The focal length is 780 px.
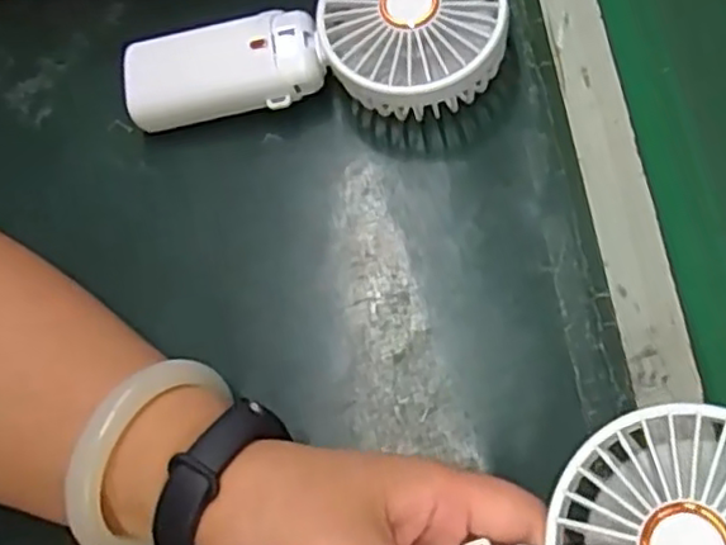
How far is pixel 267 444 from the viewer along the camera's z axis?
0.297m

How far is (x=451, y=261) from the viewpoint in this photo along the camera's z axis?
14.36 inches

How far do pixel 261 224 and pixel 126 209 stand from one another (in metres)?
0.068

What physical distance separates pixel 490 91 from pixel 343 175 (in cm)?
8.5

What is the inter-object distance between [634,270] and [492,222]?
0.070 metres

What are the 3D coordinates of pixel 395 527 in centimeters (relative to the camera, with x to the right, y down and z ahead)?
(1.3, 8.7, 27.5)

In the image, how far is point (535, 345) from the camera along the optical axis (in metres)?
0.344

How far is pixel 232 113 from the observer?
38.3 centimetres

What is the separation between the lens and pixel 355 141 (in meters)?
0.385

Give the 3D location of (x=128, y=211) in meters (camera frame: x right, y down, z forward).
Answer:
(-0.113, -0.031, 0.391)

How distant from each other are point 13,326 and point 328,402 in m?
0.129

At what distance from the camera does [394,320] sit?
35.8cm

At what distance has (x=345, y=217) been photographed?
1.223 feet

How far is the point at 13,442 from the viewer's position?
0.310 meters

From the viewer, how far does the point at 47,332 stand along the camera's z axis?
31.5 centimetres

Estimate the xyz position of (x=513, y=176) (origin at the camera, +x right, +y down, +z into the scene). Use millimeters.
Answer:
(74, -47, 370)

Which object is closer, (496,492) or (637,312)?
(496,492)

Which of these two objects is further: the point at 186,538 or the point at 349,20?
the point at 349,20

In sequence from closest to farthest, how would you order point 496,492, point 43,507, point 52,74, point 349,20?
point 496,492 < point 43,507 < point 349,20 < point 52,74

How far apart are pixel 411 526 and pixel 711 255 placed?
0.206 metres

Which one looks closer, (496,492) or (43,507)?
(496,492)

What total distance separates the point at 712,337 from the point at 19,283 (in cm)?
30.3

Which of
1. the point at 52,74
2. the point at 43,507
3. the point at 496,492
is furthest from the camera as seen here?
the point at 52,74
